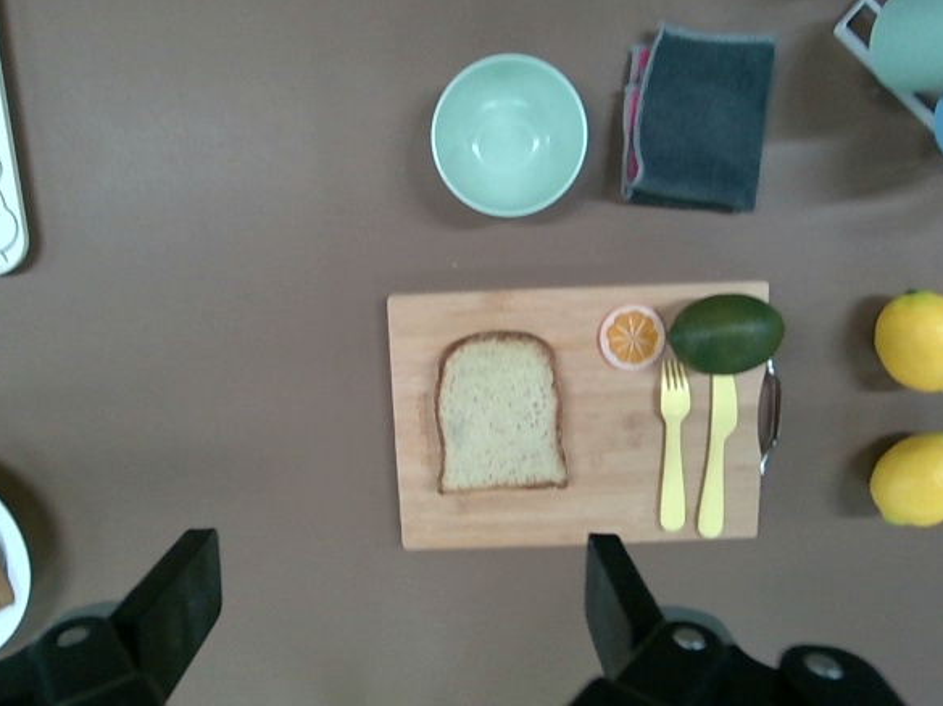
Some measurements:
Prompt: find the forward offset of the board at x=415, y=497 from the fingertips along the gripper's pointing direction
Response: 39.7 cm

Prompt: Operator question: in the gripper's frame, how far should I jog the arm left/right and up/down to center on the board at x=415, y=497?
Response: 1.8 cm to the left, 14.9 cm down

